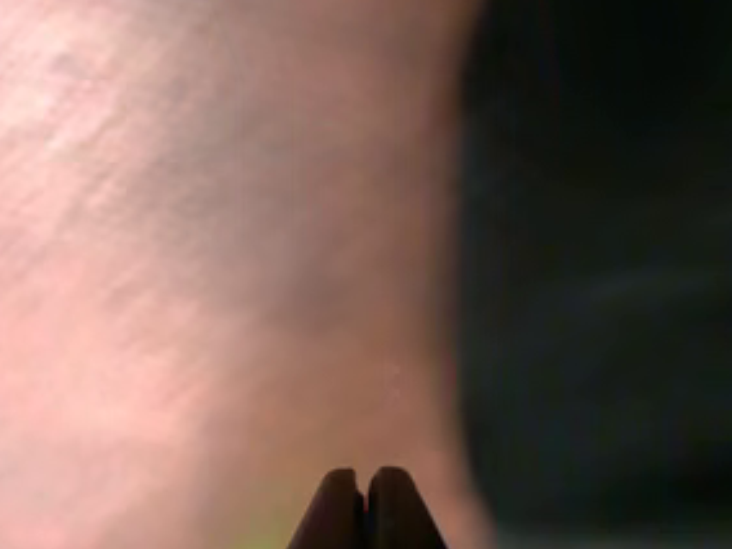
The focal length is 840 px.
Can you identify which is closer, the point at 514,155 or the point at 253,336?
the point at 514,155

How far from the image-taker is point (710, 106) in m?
0.073

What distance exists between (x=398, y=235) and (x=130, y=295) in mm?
42

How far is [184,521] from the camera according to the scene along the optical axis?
151 mm

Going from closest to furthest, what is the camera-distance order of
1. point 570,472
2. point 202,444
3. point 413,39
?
point 413,39 → point 570,472 → point 202,444

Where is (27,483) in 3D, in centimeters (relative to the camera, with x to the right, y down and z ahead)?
(-6.3, 3.9, 15.9)

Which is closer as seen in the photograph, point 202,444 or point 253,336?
point 253,336

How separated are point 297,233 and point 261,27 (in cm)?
2.6

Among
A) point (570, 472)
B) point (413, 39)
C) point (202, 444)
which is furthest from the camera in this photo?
point (202, 444)

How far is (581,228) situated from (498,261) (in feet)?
0.034

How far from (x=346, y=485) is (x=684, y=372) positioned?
0.129 ft

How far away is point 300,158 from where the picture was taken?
9.1 cm

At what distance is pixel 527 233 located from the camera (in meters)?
0.088

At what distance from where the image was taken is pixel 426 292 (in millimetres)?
98

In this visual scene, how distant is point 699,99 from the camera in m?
0.073

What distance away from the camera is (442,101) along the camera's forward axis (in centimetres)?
8.1

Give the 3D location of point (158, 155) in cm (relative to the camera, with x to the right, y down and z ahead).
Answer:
(-2.4, -1.4, 9.6)

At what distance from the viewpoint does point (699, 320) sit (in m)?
0.089

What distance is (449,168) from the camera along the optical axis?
86mm

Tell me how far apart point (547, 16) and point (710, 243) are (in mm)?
29

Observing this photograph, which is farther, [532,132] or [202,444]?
[202,444]

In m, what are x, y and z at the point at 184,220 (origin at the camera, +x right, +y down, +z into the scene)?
(-0.022, -0.007, 0.102)

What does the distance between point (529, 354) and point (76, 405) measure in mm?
77
